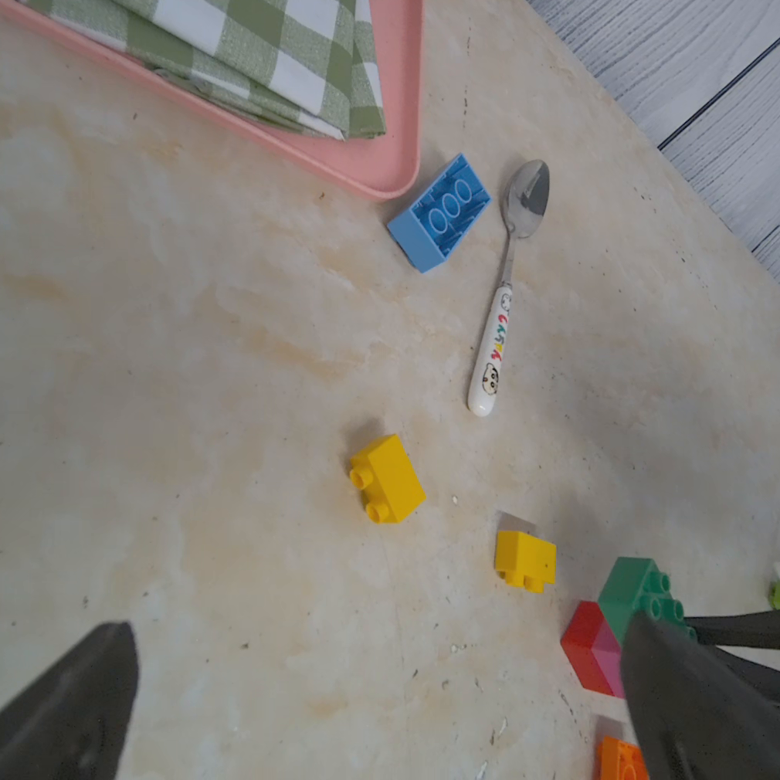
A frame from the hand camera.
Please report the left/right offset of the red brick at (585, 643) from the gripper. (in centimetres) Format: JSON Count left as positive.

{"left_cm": -11.8}

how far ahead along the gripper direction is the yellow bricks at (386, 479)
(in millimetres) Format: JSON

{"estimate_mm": 116}

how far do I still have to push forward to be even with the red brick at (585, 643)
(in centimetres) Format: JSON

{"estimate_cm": 12.3}

